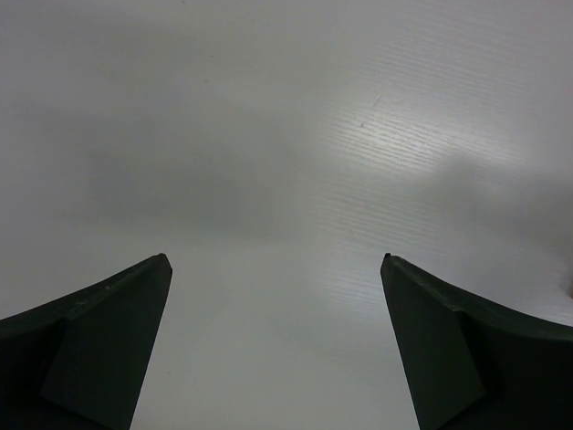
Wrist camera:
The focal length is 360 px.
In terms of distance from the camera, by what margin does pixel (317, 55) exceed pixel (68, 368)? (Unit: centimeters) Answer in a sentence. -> Pixel (317, 55) is 17.3 centimetres farther back.
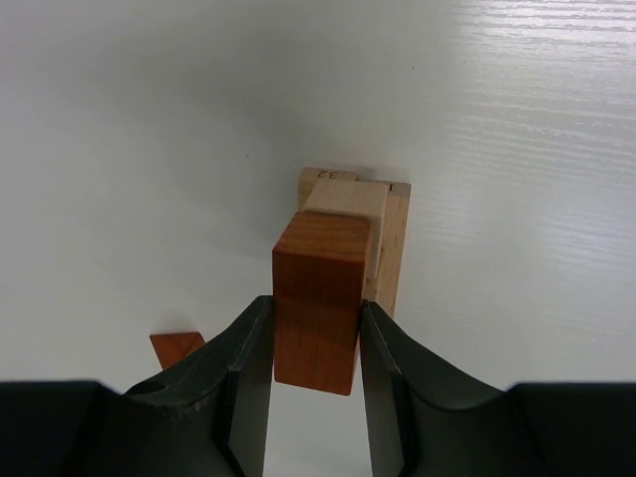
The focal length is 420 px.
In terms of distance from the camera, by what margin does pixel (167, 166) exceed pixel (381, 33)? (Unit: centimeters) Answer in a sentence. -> Pixel (167, 166) is 5.2 centimetres farther back.
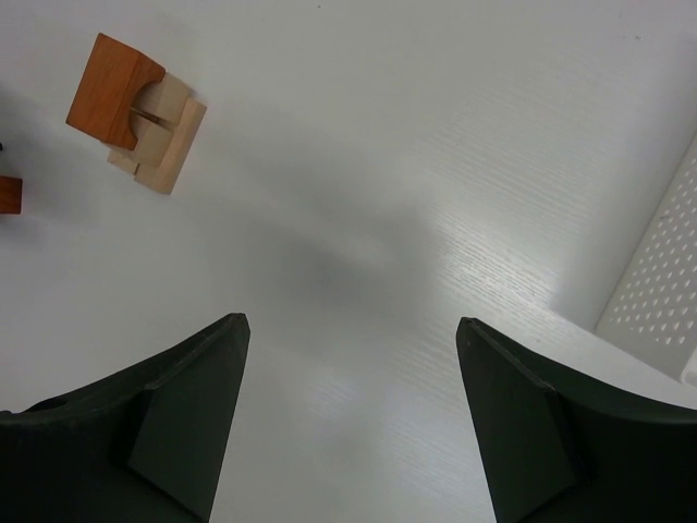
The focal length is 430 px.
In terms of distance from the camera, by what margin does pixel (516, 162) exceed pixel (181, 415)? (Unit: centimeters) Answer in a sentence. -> Pixel (516, 162) is 21.0 centimetres farther back.
